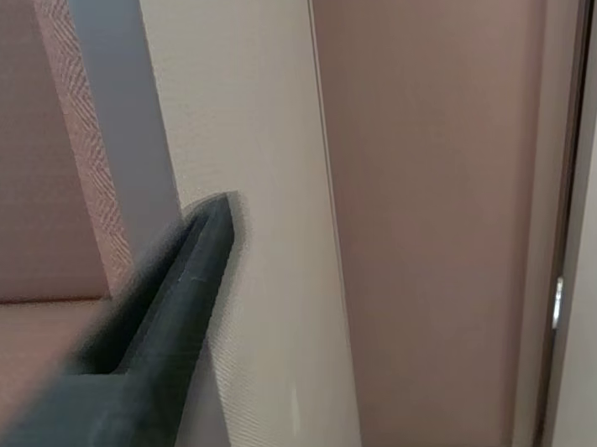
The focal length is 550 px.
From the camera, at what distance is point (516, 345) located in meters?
0.728

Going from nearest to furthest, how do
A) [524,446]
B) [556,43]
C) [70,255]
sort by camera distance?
[556,43] → [70,255] → [524,446]

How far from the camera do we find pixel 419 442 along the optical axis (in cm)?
83.1

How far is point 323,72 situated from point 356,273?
0.252 m

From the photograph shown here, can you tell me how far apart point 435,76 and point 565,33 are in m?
0.140

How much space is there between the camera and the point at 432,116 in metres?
0.593

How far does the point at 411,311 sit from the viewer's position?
0.716 m

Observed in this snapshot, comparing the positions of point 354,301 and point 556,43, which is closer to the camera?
point 556,43

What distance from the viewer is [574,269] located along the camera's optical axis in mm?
623

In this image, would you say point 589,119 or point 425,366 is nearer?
point 589,119

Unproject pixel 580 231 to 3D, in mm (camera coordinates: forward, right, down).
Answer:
(599, 330, 9)

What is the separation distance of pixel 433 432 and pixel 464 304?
246 mm

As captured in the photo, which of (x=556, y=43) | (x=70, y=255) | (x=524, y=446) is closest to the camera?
(x=556, y=43)

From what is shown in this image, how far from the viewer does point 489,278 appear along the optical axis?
682 mm

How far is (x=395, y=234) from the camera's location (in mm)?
664

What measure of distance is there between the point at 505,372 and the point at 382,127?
0.412 m

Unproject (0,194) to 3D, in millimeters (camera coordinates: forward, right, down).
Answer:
(618, -300, -30)

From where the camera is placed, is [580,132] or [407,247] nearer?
[580,132]

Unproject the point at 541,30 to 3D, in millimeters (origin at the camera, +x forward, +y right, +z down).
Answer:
(538, 251, -202)

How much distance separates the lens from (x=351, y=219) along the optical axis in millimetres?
658

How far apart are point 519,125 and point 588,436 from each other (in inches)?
19.54

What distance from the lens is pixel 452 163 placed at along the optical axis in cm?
61.6

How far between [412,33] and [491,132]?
5.58 inches
